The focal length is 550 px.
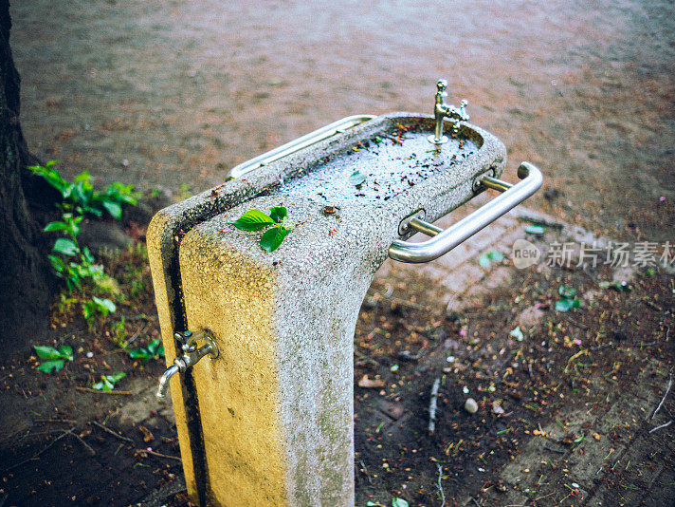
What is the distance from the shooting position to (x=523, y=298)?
348cm

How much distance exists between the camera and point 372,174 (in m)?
2.16

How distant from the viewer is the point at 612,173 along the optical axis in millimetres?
4625

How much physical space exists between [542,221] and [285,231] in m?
3.01

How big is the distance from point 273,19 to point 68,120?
3.67m

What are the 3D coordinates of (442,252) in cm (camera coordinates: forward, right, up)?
(165, 31, 0)

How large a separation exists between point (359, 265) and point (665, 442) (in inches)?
73.4

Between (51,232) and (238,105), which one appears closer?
(51,232)

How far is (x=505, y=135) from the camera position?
5.14m

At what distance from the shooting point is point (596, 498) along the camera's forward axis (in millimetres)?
2317

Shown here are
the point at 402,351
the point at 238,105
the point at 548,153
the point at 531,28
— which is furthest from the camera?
the point at 531,28

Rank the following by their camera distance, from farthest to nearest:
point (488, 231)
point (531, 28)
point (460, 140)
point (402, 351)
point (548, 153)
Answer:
point (531, 28) > point (548, 153) > point (488, 231) > point (402, 351) > point (460, 140)

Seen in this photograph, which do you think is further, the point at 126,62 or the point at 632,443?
the point at 126,62

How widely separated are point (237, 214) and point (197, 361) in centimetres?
48

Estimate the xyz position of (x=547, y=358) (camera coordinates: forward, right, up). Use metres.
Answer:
(3.08, 1.17, -0.58)

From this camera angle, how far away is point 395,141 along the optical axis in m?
2.45

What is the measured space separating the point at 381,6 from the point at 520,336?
21.9 ft

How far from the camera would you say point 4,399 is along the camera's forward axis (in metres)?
2.73

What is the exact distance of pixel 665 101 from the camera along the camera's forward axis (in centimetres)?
564

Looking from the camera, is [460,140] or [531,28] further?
[531,28]

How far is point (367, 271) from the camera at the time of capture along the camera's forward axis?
5.72ft

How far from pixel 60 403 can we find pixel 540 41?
6.80 meters

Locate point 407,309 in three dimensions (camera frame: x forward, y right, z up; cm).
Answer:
(345, 43, -35)
